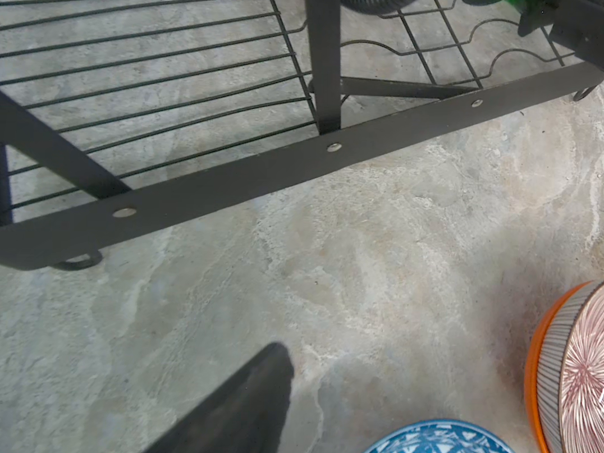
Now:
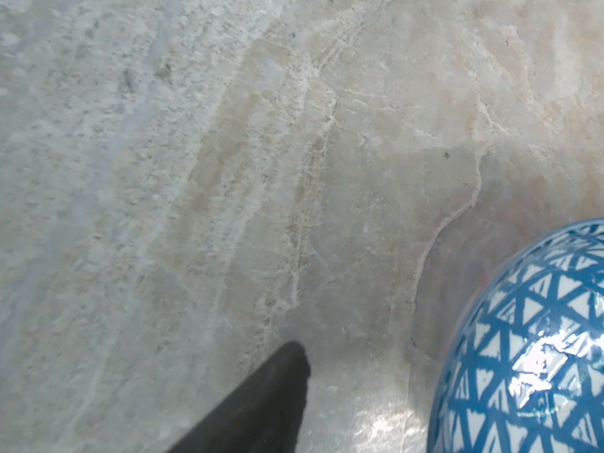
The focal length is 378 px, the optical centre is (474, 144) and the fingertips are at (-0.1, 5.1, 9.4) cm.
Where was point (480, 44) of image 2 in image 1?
[294, 297]
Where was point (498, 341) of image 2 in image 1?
out of view
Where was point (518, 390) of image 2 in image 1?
out of view
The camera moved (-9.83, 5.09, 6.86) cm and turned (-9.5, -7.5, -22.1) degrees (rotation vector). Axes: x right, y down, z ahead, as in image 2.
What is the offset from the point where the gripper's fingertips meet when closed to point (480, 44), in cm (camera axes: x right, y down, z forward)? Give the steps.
Same point in image 1: (294, 297)
Lens distortion: small
Without the rotation = (294, 297) rotated by (9.5, 7.5, 22.1) degrees = (327, 162)
Disparity in x = 327 − 480 = -153 px
Pixels from centre = 327 − 474 = -147 px
Depth = (focal length × move right − pixels from centre × move ahead) / disparity = (378 × (-9.83) − (-147) × 6.86) / (-153) = (-3715.74 − (-1008.42)) / (-153) = -2707.32 / (-153) = 17.7 cm
Right of the camera ≈ 0.3 cm
Down from the camera ≈ -4.4 cm
Offset = (right, down, depth) − fingertips = (0.3, -4.4, 17.7) − (-0.1, 5.1, 9.4) = (0.4, -9.5, 8.3) cm
If I closed now, would that point be between the fingertips? no
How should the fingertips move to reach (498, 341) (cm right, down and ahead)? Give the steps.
Same point in image 1: out of view, so can't triangulate
Depth ≈ 15.0 cm
Right of the camera ≈ 1.0 cm
Down from the camera ≈ 7.3 cm
Offset = (right, down, depth) − fingertips = (1.0, 7.3, 15.0) − (-0.1, 5.1, 9.4) = (1.1, 2.2, 5.6) cm
If I closed now, would that point be between the fingertips? no
